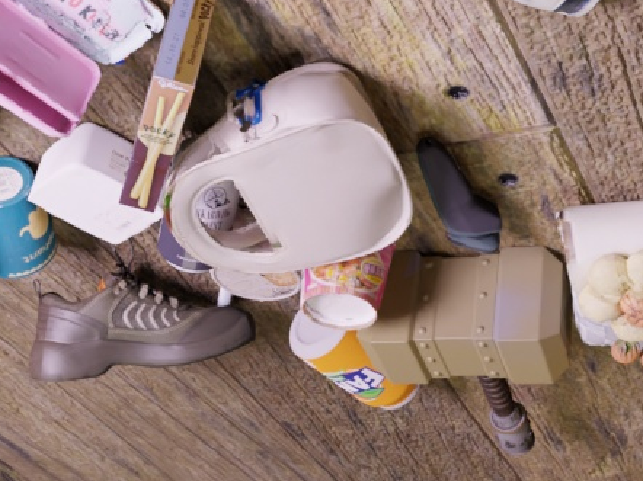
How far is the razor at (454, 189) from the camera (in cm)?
116.5
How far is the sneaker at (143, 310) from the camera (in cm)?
139.4
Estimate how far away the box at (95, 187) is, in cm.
125.1
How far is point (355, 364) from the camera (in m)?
1.362
